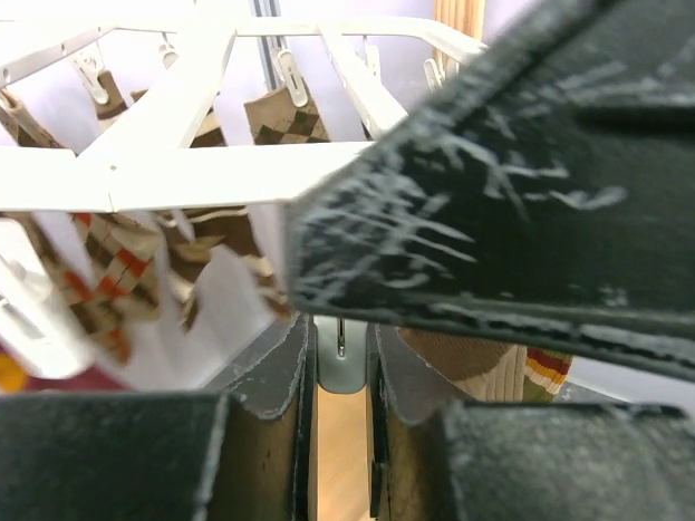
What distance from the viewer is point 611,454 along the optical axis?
31 mm

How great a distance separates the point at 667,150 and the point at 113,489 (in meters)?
0.052

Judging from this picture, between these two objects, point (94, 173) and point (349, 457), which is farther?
point (349, 457)

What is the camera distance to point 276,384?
0.082 m

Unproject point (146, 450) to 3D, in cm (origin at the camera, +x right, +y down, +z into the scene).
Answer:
(-1.5, 1.4, 3.3)

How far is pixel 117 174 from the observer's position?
11.6 cm

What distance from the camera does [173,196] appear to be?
119 mm

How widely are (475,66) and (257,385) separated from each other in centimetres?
6.5

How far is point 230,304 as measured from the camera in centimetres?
68.4

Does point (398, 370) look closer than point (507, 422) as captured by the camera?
No

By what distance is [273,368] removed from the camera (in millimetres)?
91

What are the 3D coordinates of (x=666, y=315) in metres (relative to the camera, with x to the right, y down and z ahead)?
(0.030, 0.005, 0.040)

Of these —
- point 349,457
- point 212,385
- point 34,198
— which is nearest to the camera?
point 34,198

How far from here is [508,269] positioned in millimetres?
43

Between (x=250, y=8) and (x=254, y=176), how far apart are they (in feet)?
1.830

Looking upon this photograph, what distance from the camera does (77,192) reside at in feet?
0.376
